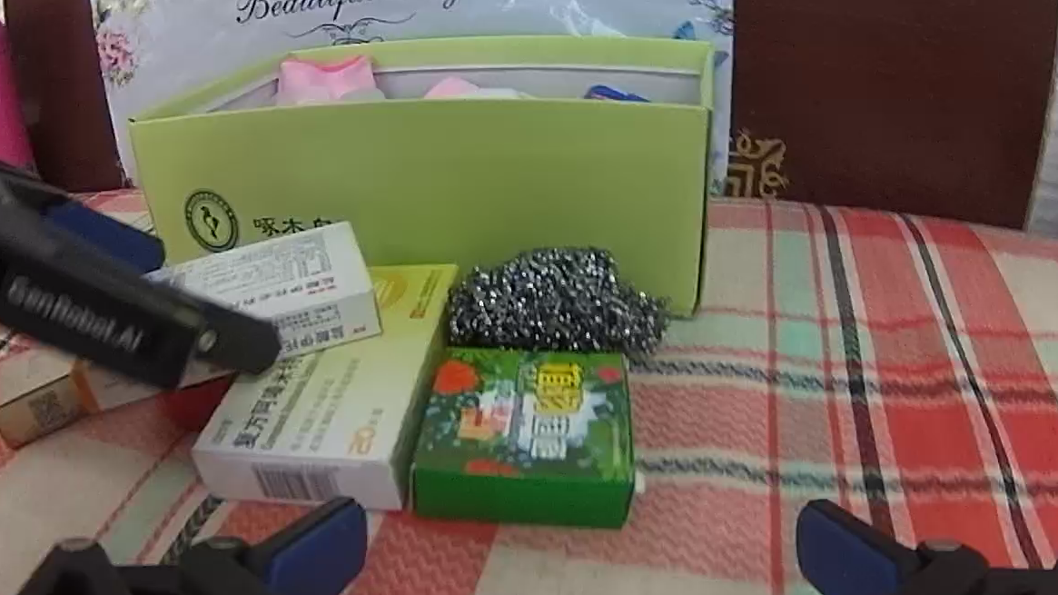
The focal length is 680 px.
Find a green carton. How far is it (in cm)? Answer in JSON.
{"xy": [523, 437], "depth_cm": 19.2}
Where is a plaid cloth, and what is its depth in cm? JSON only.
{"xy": [997, 391], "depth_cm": 23.0}
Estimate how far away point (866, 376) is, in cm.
24.3
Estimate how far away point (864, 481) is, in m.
0.199
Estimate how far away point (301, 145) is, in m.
0.261
